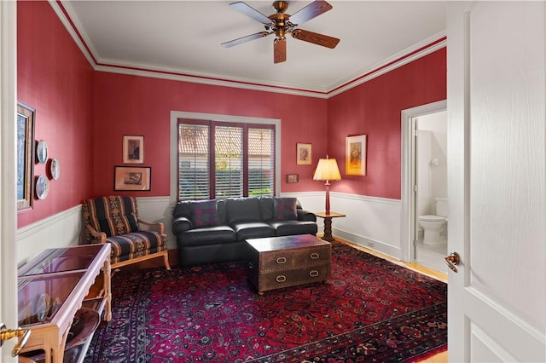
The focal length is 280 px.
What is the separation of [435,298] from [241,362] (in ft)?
7.07

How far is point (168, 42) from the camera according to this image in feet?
12.4

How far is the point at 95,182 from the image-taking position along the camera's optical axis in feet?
14.4

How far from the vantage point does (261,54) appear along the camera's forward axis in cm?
417

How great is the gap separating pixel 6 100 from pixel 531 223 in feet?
4.82

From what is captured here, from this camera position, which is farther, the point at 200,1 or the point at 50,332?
the point at 200,1

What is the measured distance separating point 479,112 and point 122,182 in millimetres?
4748

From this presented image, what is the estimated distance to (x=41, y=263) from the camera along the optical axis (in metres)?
2.05

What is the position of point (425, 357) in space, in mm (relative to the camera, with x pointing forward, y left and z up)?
(2064, -1119, -1294)

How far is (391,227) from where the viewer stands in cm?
443

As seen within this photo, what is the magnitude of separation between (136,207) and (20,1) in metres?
2.98

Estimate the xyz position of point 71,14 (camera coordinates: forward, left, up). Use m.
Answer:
(2.99, 2.15, 1.78)

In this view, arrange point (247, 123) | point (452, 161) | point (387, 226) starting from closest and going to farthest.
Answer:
point (452, 161)
point (387, 226)
point (247, 123)

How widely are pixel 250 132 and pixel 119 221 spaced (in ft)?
8.86

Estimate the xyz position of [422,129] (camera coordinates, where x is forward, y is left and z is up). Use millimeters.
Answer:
(5816, -3099, 1068)

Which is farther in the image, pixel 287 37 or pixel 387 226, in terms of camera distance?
pixel 387 226

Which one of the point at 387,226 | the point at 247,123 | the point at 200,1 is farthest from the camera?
the point at 247,123

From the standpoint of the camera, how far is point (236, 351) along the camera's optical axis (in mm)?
2123

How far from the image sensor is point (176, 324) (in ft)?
8.18

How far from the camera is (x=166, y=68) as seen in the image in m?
4.70

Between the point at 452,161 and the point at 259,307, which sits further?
the point at 259,307

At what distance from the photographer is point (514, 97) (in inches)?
33.0

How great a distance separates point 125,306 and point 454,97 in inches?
126
